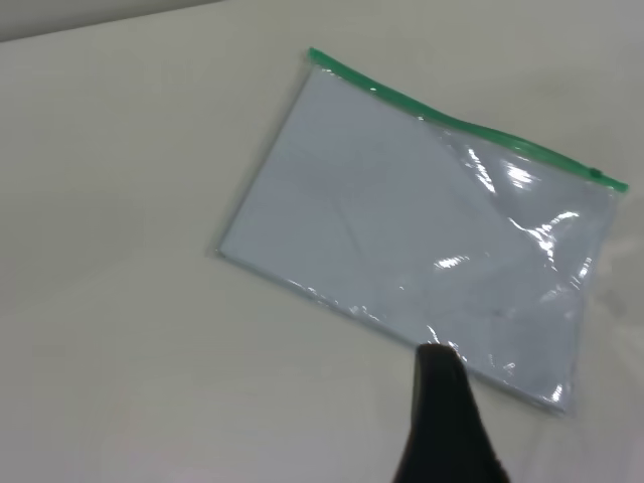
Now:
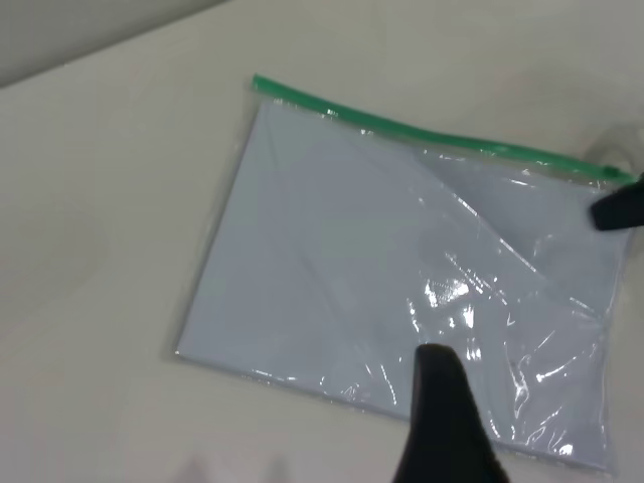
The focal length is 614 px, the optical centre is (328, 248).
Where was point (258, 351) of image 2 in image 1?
[285, 266]
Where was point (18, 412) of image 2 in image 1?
[84, 275]
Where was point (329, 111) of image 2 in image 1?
[372, 88]
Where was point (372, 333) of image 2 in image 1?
[383, 269]
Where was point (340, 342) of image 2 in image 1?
[355, 271]
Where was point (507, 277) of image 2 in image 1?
[505, 245]
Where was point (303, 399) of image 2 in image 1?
[318, 311]
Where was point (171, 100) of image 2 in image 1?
[239, 56]
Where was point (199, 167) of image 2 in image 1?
[256, 113]
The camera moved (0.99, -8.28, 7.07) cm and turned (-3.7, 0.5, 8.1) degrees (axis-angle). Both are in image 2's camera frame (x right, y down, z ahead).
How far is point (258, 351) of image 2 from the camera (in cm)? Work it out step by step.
In image 1: (285, 266)
Lens distortion: small
Without the rotation = (285, 266) rotated by (3.7, -0.5, -8.1) degrees = (280, 233)
Shift in y = 233 - 351 = -118 px
Pixels from centre = 233 - 248 = -15 px
Depth = (focal length * move down - pixels from centre * move ahead) / shift = (614 * (-8.28) - (-15) * 7.07) / (-118) = (-5083.92 - (-106.05)) / (-118) = -4977.87 / (-118) = 42.2 cm
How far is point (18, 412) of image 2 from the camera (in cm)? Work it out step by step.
In image 1: (84, 275)
Lens distortion: small
Without the rotation = (84, 275) rotated by (3.7, -0.5, -8.1) degrees = (82, 270)
Shift in y = 270 - 412 = -142 px
Pixels from centre = 270 - 248 = 22 px
Depth = (focal length * move down - pixels from centre * move ahead) / shift = (614 * (-8.28) - 22 * 7.07) / (-142) = (-5083.92 - 155.54) / (-142) = -5239.46 / (-142) = 36.9 cm
